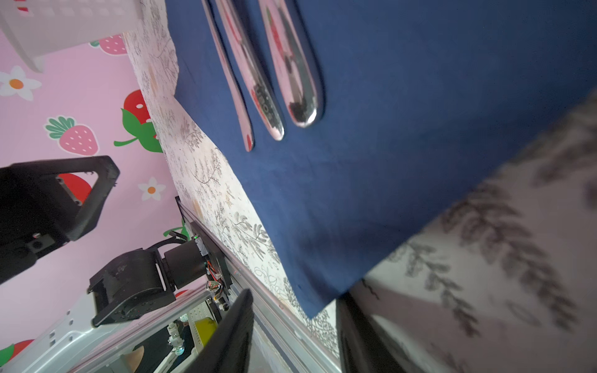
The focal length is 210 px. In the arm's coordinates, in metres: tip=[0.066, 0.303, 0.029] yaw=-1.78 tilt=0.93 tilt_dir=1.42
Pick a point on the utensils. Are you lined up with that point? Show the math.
Utensils: at (294, 84)
Going straight down, the gripper lands at: (315, 284)
Error right in the picture ≈ -0.015 m
Error up in the picture ≈ 0.083 m
Picture right, in the arm's axes = (cos(yaw), sin(yaw)) = (cos(-1.78), sin(-1.78)) = (-0.208, -0.978)
Picture up, in the arm's axes = (-sin(yaw), cos(yaw)) = (0.978, -0.208)
Move = error right * picture right + error up * picture up = -0.015 * (-0.208, -0.978) + 0.083 * (0.978, -0.208) = (0.084, -0.003) m
New position = tip + move = (0.066, 0.303) + (0.084, -0.003) = (0.150, 0.300) m
Distance to move = sqrt(0.084^2 + (-0.003)^2) = 0.084 m
Lined up (within 0.02 m)? 0.084 >= 0.02, so no
